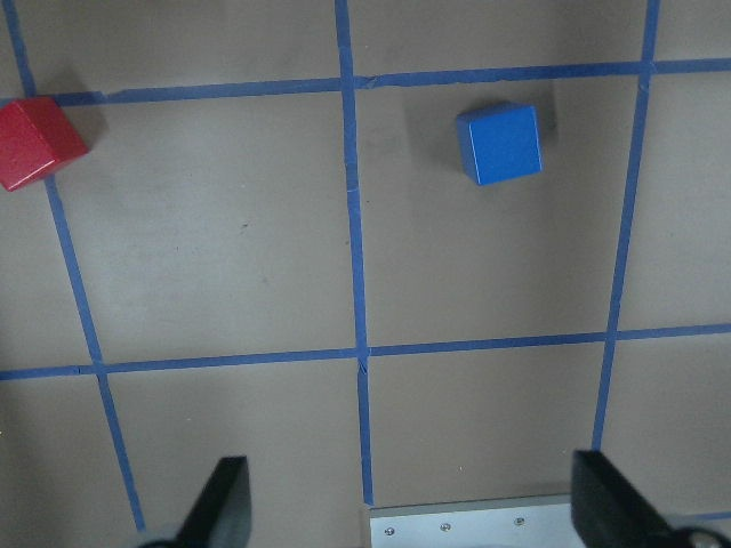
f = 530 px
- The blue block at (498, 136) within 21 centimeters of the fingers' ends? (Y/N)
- N.
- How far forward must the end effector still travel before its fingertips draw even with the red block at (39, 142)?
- 22.9 centimeters.
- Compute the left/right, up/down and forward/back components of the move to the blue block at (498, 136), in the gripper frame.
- 8.2 centimeters to the right, 13.2 centimeters up, 24.2 centimeters forward.
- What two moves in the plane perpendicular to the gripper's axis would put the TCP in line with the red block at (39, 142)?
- 24.5 centimeters to the left, 12.7 centimeters up.
